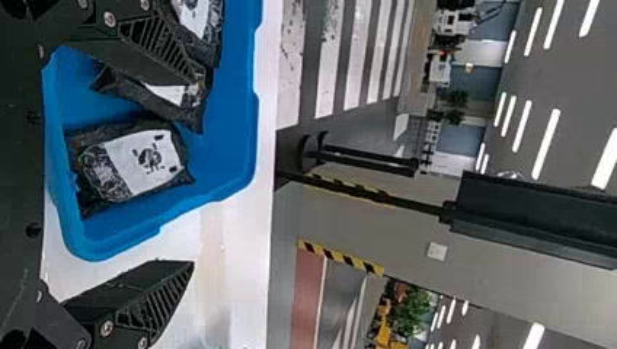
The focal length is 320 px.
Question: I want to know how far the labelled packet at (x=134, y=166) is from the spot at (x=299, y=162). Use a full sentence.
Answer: The labelled packet at (x=134, y=166) and the spot at (x=299, y=162) are 2.30 m apart.

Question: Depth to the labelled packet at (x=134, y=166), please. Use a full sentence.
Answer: From the lens, the labelled packet at (x=134, y=166) is about 0.30 m away.

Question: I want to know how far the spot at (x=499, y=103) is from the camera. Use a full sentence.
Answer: The camera sees the spot at (x=499, y=103) at a depth of 9.93 m.

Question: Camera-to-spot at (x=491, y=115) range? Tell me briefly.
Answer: The spot at (x=491, y=115) sits 10.44 m from the camera.

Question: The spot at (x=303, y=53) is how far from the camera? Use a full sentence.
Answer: The distance from the camera to the spot at (x=303, y=53) is 2.25 m.

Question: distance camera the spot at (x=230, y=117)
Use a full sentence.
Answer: The photo places the spot at (x=230, y=117) at a depth of 0.40 m.

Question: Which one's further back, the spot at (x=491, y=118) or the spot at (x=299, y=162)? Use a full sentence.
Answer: Given the spot at (x=491, y=118) and the spot at (x=299, y=162), the farther one from the lens is the spot at (x=491, y=118).

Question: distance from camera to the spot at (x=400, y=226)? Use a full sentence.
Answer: By my estimate, the spot at (x=400, y=226) is 2.45 m from the camera.

